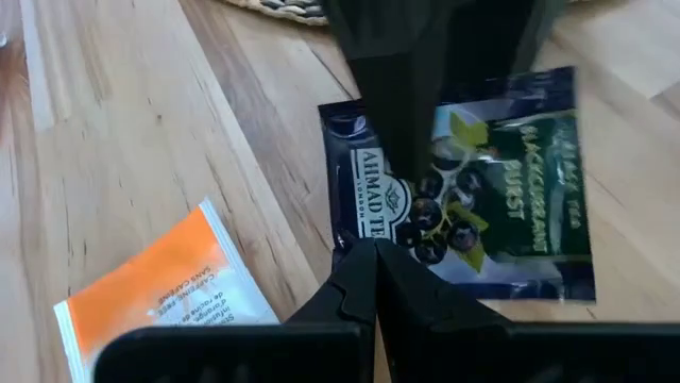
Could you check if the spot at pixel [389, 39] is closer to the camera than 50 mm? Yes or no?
No
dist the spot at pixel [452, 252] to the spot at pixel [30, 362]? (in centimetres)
My estimate is 13.4 cm.
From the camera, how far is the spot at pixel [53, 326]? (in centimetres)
Maybe 11.0 cm.
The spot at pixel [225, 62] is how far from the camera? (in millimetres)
Its depth is about 149 mm.
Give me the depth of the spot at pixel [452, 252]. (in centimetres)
Looks like 9.8 cm.
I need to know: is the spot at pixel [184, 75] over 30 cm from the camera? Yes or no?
No
